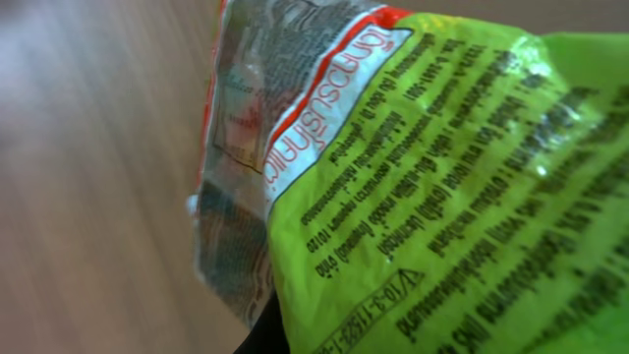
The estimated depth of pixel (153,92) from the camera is 15.6 in.
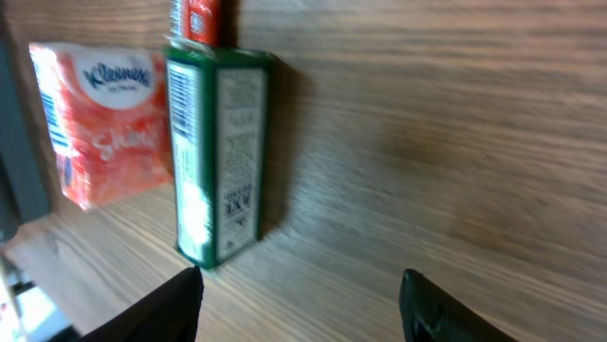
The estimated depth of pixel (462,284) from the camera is 4.3 in.
